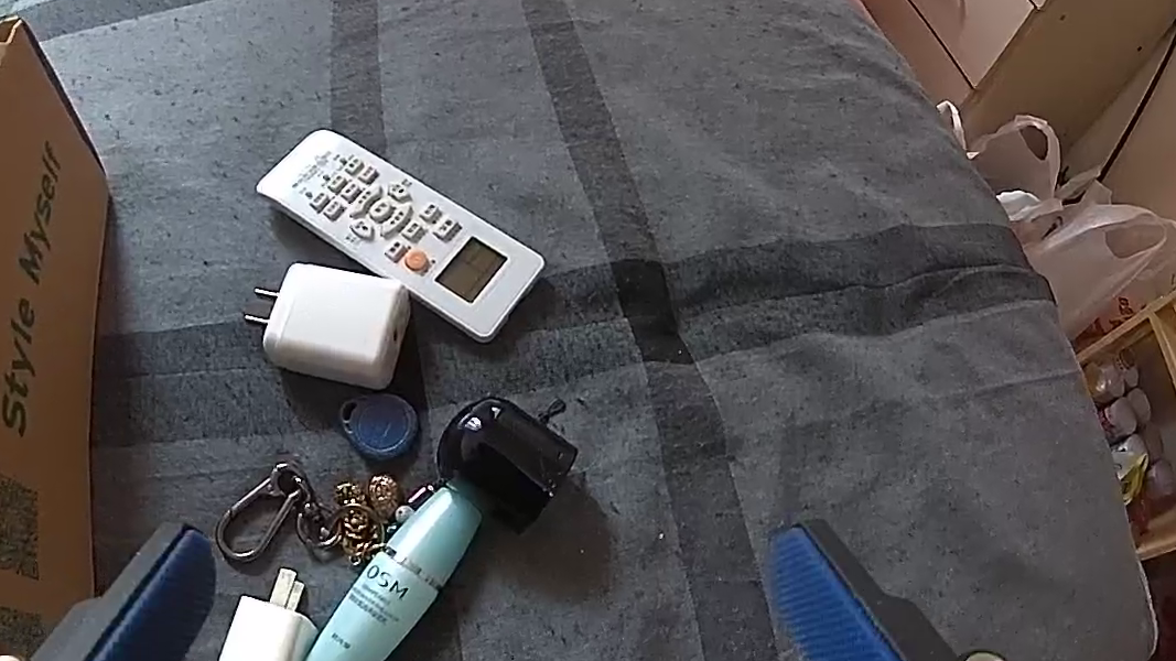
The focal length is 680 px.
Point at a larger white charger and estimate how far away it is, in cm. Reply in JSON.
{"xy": [336, 325], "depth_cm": 25.9}
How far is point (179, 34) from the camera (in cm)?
36.5
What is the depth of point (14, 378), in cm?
19.4
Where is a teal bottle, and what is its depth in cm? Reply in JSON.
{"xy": [391, 593], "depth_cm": 21.5}
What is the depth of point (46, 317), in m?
0.223
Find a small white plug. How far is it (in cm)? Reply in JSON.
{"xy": [267, 639], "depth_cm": 20.4}
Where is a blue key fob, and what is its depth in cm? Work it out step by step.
Position in the image: (382, 427)
Edges: (342, 428), (419, 428)
Span in the image = 419 − 342 = 77 px
Physical span ≈ 3.1 cm
Distance from the camera = focal length × physical span / span in the image = 680 × 3.1 / 77 = 27.4 cm
